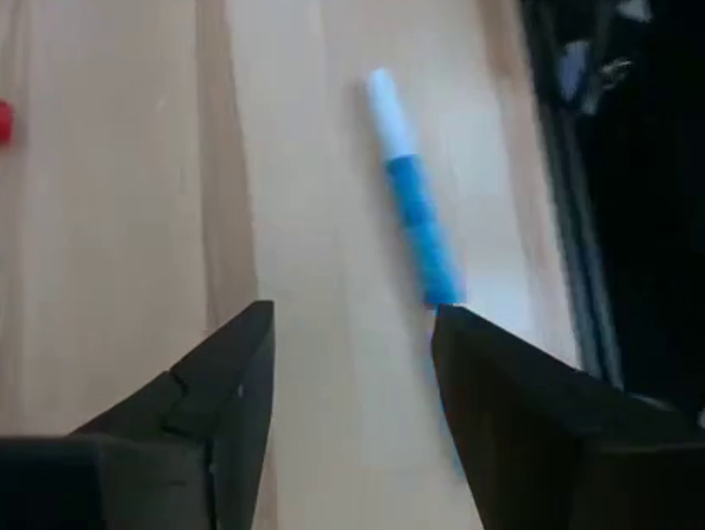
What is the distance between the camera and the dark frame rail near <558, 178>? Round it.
roughly 22 cm

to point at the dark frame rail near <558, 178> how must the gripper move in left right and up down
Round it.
right by 9 cm and up by 0 cm

